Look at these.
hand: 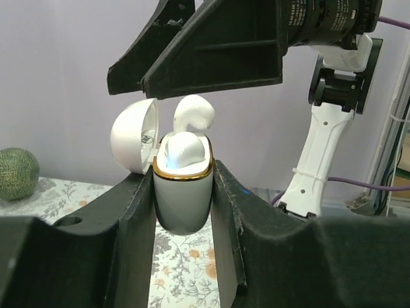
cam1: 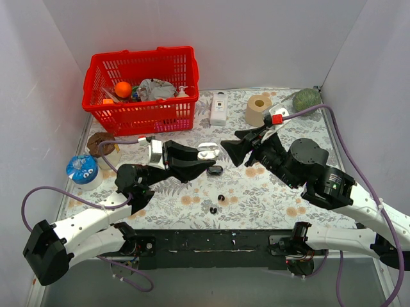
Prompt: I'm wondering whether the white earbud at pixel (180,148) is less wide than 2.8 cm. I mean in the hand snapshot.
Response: yes

